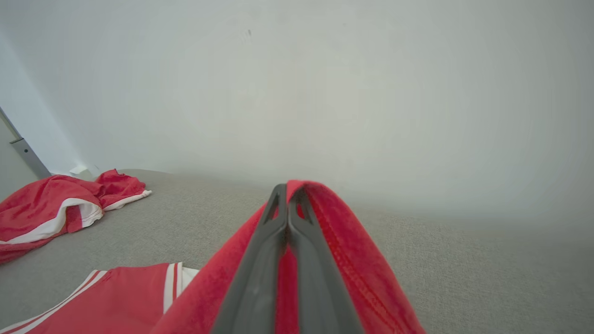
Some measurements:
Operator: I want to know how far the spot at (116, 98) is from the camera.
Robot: 0.644 m.
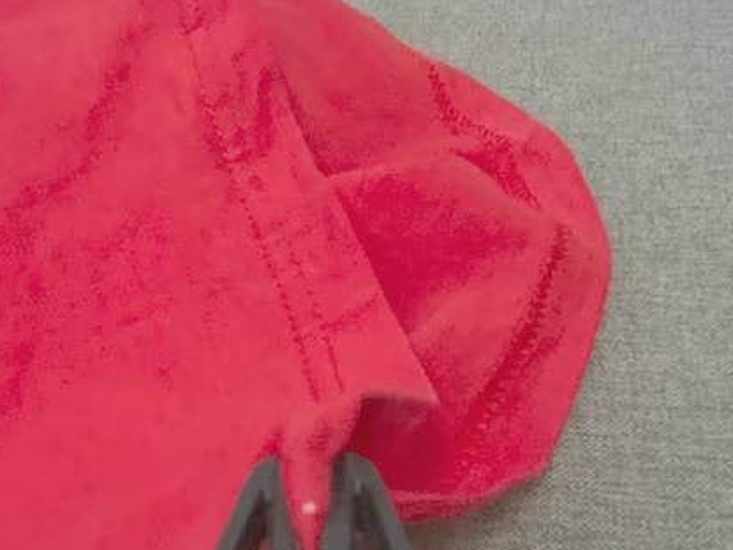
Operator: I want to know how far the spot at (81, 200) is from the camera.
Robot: 0.181 m.
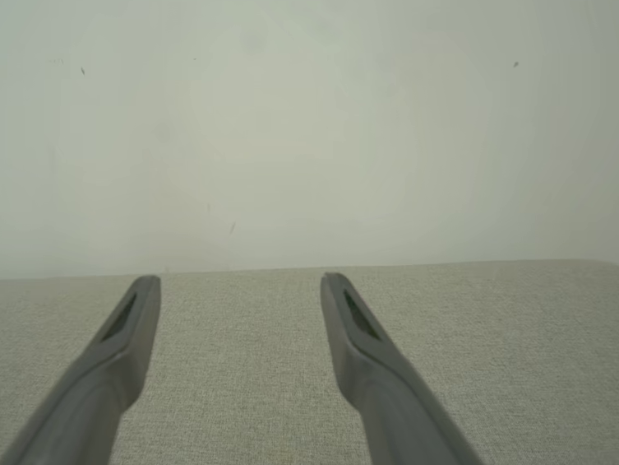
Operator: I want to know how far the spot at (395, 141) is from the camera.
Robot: 0.590 m.
